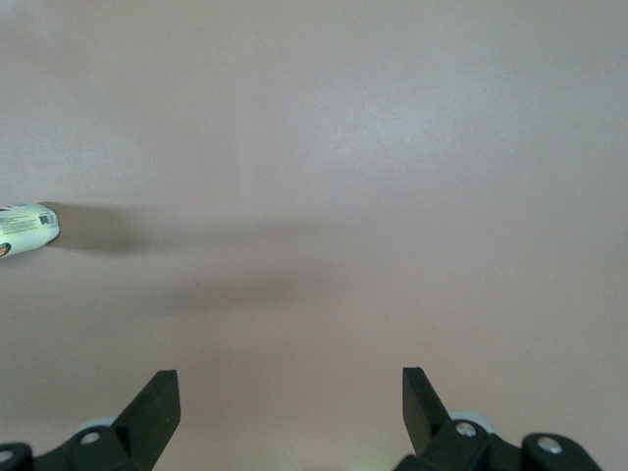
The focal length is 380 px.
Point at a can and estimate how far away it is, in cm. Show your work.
Position in the image: (28, 229)
Edge pixels: (23, 204), (31, 250)
Size in the image = sqrt((31 - 23)^2 + (250 - 204)^2) = 47 px
True size ≈ 7.0 cm
Depth = focal length * true size / size in the image = 380 * 7.0 / 47 = 56.6 cm
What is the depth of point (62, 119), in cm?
59.3
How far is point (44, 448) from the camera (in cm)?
69.7
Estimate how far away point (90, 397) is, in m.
0.68
